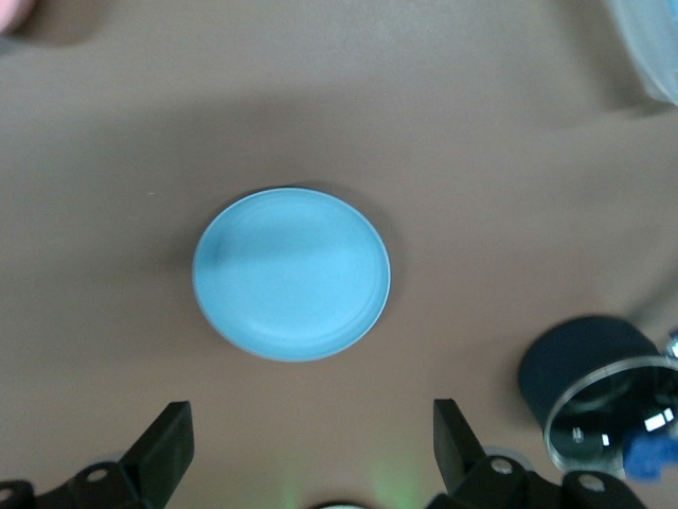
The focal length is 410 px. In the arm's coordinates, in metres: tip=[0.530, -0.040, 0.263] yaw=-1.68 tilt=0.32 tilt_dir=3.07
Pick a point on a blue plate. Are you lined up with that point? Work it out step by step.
Blue plate: pixel (291, 274)
Spot straight below the gripper: (323, 204)
Error right in the image ~ -0.036 m
Error up in the image ~ -0.077 m
Image right, in the arm's axes = (cos(yaw), sin(yaw)) = (cos(-1.68), sin(-1.68)) = (-0.109, -0.994)
Image up, in the arm's axes = (-sin(yaw), cos(yaw)) = (0.994, -0.109)
Move = error right * image right + error up * image up = -0.036 * (-0.109, -0.994) + (-0.077) * (0.994, -0.109) = (-0.073, 0.044) m
Target = tip + move = (0.530, -0.040) + (-0.073, 0.044) = (0.457, 0.004) m
Distance to move = sqrt((-0.073)**2 + 0.044**2) = 0.085 m
Lined up (within 0.02 m)? 0.085 >= 0.02, so no
